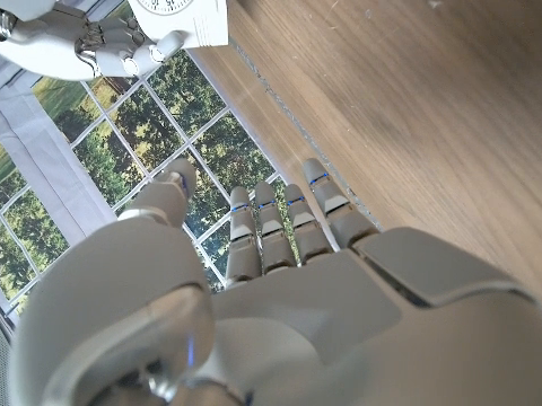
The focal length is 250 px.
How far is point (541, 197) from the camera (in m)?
0.126
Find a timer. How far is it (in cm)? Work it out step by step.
Pixel: (184, 17)
Edges: (139, 24), (227, 24)
Size in the image = 227 - 139 = 88 px
Physical size ≈ 8.4 cm
Distance = focal length × physical size / size in the image = 250 × 8.4 / 88 = 23.9 cm
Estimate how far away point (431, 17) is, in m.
0.119
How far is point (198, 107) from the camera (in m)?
0.646
